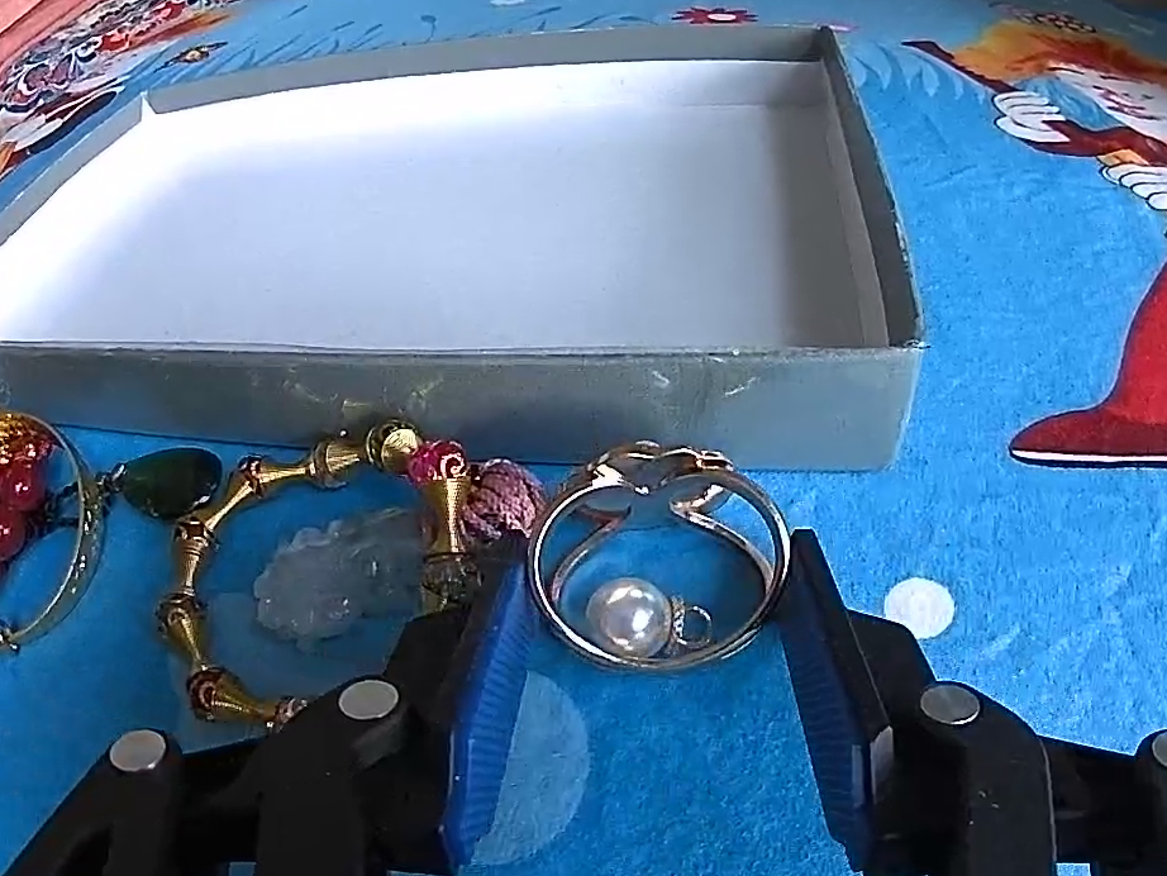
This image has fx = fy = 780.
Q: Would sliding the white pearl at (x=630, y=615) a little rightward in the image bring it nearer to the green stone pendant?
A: No.
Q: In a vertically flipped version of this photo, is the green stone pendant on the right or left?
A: Left.
